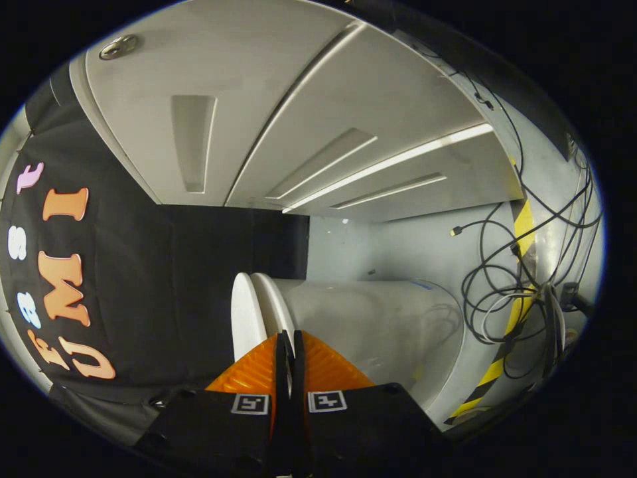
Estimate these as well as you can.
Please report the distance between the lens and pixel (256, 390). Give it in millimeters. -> Its depth is about 66 millimeters.
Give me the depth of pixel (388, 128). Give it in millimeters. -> 117 millimeters.
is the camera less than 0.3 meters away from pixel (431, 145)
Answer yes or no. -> yes
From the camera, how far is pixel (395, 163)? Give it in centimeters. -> It's 15.8 centimeters away.
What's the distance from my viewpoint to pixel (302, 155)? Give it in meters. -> Somewhere near 0.158 meters.
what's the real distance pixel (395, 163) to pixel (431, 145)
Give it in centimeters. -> Approximately 3.9 centimeters.
